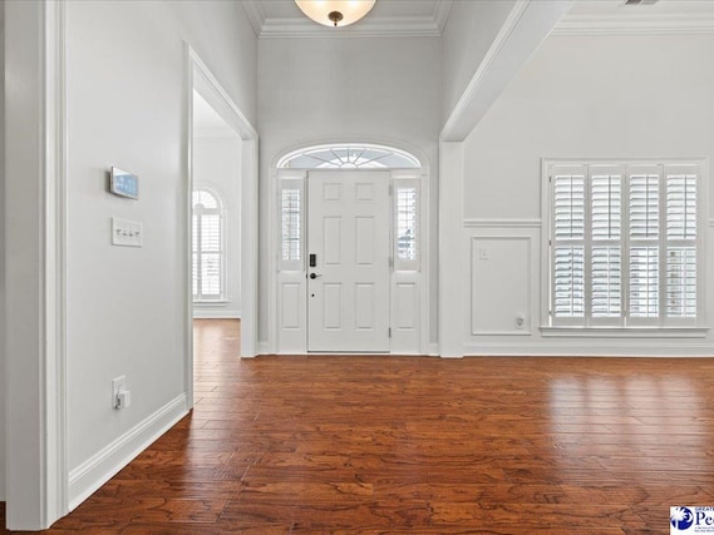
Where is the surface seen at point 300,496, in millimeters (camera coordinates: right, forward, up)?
(-245, 1799, -993)

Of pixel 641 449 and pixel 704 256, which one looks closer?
pixel 641 449

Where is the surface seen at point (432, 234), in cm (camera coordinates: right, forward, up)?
(85, 470, 37)

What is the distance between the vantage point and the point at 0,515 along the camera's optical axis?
163 centimetres

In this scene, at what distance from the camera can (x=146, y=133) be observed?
2.33 m

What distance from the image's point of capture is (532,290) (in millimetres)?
4780

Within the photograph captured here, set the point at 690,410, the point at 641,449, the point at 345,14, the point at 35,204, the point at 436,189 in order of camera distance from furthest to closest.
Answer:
the point at 436,189, the point at 345,14, the point at 690,410, the point at 641,449, the point at 35,204

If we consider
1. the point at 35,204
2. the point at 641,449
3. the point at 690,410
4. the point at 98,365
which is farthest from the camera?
the point at 690,410

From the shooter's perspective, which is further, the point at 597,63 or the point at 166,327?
the point at 597,63

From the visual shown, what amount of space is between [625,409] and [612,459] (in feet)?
3.28

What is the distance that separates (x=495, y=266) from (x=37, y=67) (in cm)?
435

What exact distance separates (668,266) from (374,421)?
13.5 feet

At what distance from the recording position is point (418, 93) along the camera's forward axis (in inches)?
185

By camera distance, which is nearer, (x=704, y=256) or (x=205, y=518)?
(x=205, y=518)

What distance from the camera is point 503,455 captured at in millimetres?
2196

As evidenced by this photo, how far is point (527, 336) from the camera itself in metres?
4.78

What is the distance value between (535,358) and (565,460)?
8.65ft

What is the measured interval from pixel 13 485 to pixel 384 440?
168 centimetres

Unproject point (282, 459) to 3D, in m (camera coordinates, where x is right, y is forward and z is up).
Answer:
(-0.38, 2.14, -0.99)

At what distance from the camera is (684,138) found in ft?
15.6

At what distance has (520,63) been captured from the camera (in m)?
2.70

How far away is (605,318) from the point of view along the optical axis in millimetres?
4765

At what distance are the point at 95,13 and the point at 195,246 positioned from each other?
689 cm
